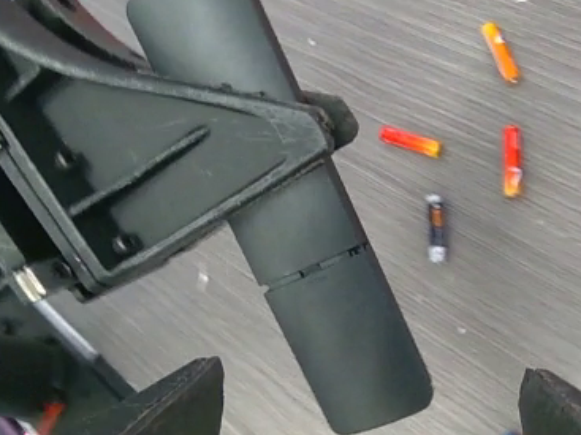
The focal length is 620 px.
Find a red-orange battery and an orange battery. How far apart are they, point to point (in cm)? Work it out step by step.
Red-orange battery: at (510, 135), depth: about 36.5 cm
Orange battery: at (493, 34), depth: about 37.9 cm
Offset across the image: about 6.7 cm
Depth offset = 37.9 - 36.5 = 1.4 cm
Distance = sqrt(offset across the image^2 + depth offset^2) = sqrt(6.7^2 + 1.4^2) = 6.8 cm
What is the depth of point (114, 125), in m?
0.183
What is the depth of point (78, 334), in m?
0.493
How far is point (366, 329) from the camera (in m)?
0.195
